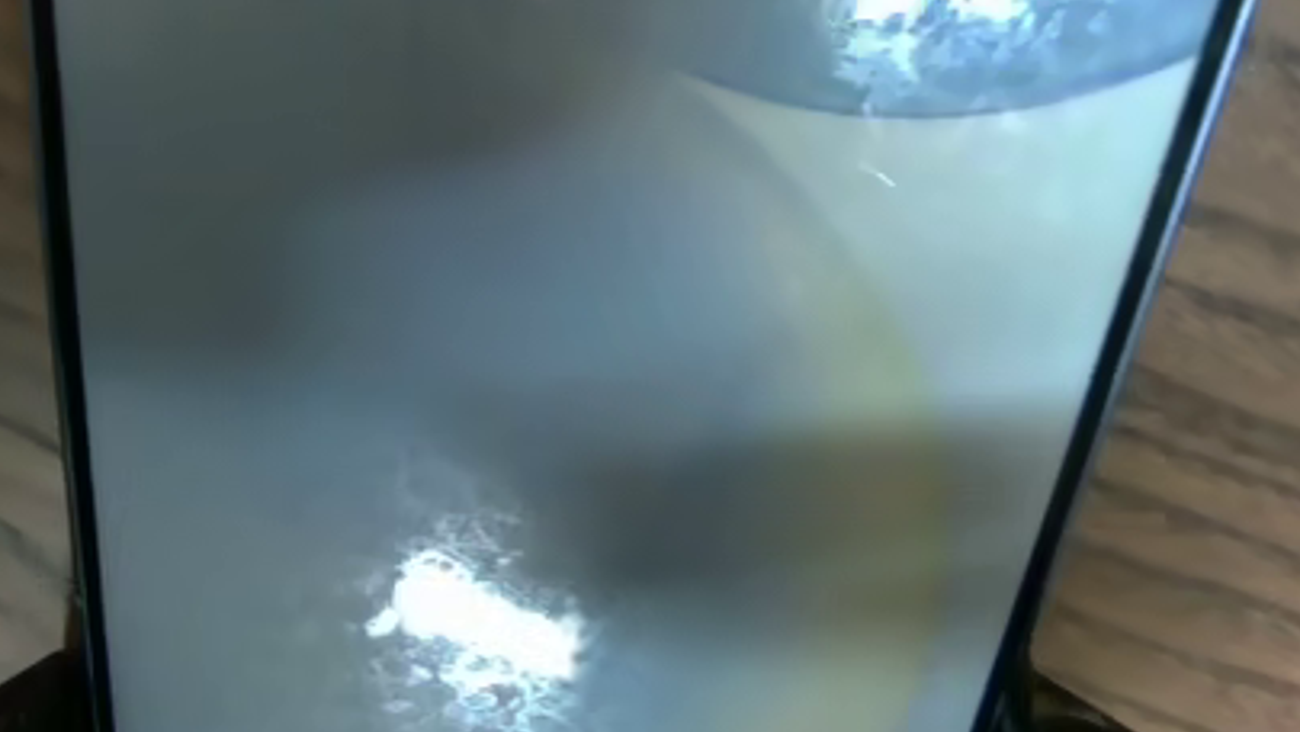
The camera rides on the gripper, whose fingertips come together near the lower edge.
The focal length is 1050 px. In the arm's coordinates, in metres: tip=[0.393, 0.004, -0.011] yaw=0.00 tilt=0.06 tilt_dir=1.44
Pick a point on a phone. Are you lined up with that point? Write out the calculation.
Phone: pixel (550, 341)
Going straight down, the gripper lands at: (542, 711)
Error right in the picture ~ 0.001 m
Error up in the picture ~ 0.038 m
Picture right, in the arm's axes = (cos(yaw), sin(yaw)) = (cos(0.00), sin(0.00)) = (1.000, 0.000)
Picture up, in the arm's axes = (-sin(yaw), cos(yaw)) = (0.000, 1.000)
Move = error right * picture right + error up * picture up = 0.001 * (1.000, 0.000) + 0.038 * (0.000, 1.000) = (0.001, 0.038) m
New position = tip + move = (0.393, 0.004) + (0.001, 0.038) = (0.394, 0.042) m
Length of the move = sqrt(0.001**2 + 0.038**2) = 0.038 m
Lined up (within 0.02 m)? 0.038 >= 0.02, so no
